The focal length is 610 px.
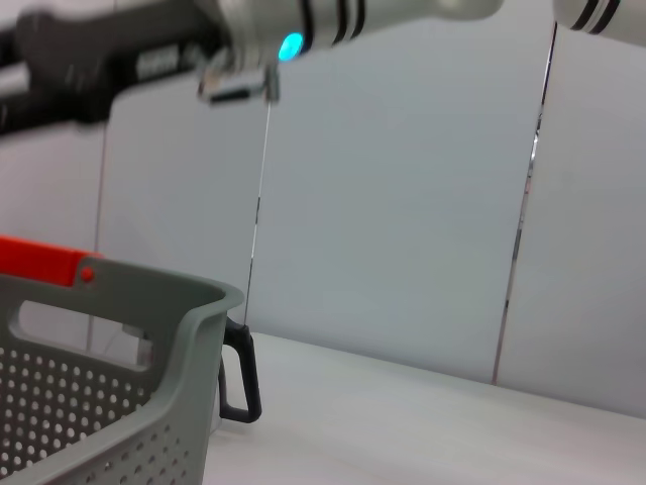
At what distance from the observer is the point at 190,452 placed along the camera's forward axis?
306mm

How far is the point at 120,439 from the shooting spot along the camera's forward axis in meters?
0.231

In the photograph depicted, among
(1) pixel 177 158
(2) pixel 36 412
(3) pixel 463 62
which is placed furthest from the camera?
(3) pixel 463 62

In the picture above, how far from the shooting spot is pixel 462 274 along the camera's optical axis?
86.7 cm

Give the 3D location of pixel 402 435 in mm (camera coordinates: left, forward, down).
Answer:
(-89, 642, 198)

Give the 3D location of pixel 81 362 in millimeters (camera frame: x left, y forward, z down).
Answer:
(149, 393, 74)

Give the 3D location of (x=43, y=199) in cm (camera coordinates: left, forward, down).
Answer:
(22.9, 52.1, -3.9)

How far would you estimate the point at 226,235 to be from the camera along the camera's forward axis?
0.869m

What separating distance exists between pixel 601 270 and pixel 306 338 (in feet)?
1.393

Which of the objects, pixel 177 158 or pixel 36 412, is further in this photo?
pixel 177 158

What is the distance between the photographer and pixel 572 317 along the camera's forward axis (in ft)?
2.713

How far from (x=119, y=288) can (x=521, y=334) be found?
24.64 inches

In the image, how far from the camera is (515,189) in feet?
2.749

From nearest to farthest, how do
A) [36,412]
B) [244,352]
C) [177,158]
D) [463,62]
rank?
[36,412] → [244,352] → [177,158] → [463,62]

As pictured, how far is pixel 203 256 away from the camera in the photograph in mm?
812

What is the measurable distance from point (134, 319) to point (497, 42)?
65.8 cm

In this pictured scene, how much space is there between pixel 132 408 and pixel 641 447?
0.586 metres

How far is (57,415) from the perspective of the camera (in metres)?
0.399

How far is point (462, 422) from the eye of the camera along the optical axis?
2.292ft

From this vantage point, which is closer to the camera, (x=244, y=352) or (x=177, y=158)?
(x=244, y=352)

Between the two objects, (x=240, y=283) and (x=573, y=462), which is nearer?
(x=573, y=462)

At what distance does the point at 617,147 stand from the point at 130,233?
610mm

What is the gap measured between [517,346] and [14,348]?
0.654 metres
